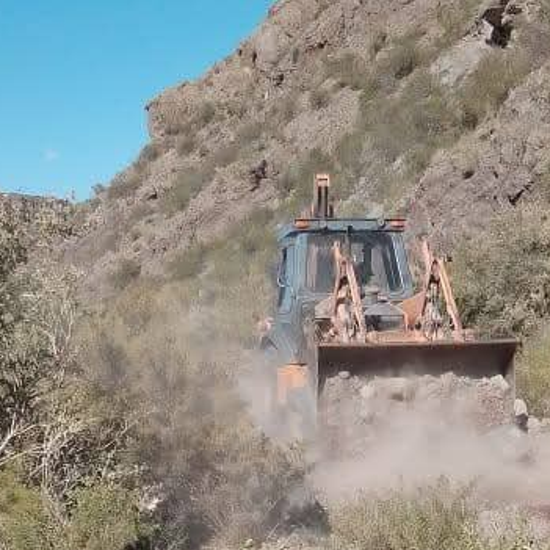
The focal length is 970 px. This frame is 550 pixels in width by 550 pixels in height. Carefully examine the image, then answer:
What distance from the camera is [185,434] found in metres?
7.46

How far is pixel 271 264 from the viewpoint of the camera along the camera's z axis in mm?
21052

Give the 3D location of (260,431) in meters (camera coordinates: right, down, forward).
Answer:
(-0.12, 1.32, 8.07)

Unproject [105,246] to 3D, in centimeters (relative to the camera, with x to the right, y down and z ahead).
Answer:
(-567, -88, 3354)

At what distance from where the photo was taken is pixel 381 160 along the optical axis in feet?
74.4

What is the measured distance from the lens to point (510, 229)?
48.2ft

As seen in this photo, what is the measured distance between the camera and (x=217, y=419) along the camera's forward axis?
7778 mm

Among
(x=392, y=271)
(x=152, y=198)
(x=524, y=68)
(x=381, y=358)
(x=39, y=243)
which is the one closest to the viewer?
(x=39, y=243)

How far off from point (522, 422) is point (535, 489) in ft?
4.89

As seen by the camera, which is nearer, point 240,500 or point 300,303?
point 240,500

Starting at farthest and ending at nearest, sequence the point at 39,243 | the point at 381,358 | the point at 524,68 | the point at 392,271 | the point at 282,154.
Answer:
1. the point at 282,154
2. the point at 524,68
3. the point at 392,271
4. the point at 381,358
5. the point at 39,243

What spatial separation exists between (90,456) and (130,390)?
3.53ft

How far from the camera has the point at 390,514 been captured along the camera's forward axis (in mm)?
6748

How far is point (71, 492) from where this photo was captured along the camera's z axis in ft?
19.6

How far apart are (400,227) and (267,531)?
16.0 feet

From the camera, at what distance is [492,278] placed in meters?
13.8

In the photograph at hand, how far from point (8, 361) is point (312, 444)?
3.39 meters

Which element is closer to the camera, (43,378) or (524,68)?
(43,378)

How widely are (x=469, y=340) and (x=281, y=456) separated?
2566 millimetres

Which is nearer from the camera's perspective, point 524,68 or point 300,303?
point 300,303

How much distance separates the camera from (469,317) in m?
13.9

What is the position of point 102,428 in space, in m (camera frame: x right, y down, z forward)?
(-1.20, 1.08, 6.80)

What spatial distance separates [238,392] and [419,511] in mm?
3061
